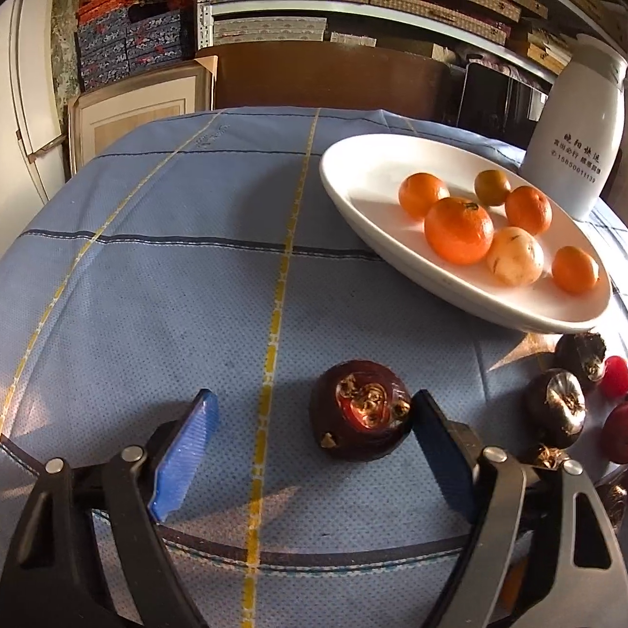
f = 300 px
1. After rotating the image 180 degrees, is the pale fruit at x=515, y=256 on the right or left of the dark brown wrinkled fruit at x=360, y=402?
left
2. From the camera's view, does putting your hand on the right side of the dark brown wrinkled fruit at x=360, y=402 and pushing move the dark brown wrinkled fruit at x=360, y=402 toward the dark maroon fruit at x=569, y=356?
no
3. If I flick the pale fruit at x=515, y=256 sideways toward whichever left-or-right border of the image is farthest, does it go left or right?
left
4. If this photo were flipped upside down, would the pale fruit at x=515, y=256 appear above the dark brown wrinkled fruit at x=360, y=402?
no
